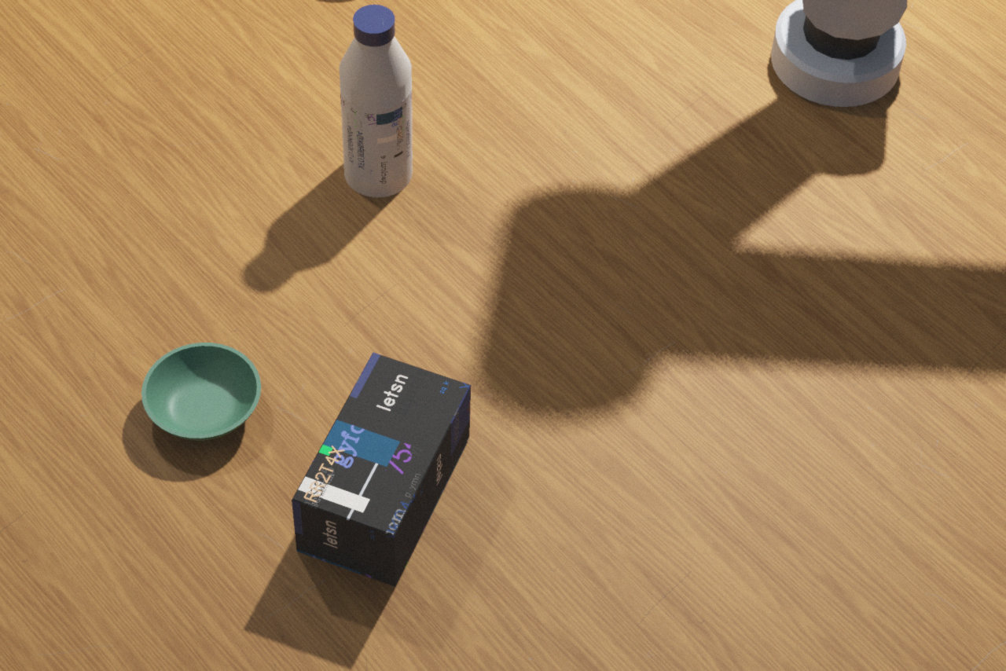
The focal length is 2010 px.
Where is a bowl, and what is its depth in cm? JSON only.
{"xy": [201, 390], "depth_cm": 142.5}
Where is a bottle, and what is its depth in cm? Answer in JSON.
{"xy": [376, 106], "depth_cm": 146.9}
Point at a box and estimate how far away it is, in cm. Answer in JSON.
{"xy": [382, 469], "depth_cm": 131.6}
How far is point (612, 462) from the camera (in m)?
1.403
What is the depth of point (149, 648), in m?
1.303
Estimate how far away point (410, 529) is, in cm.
132.4
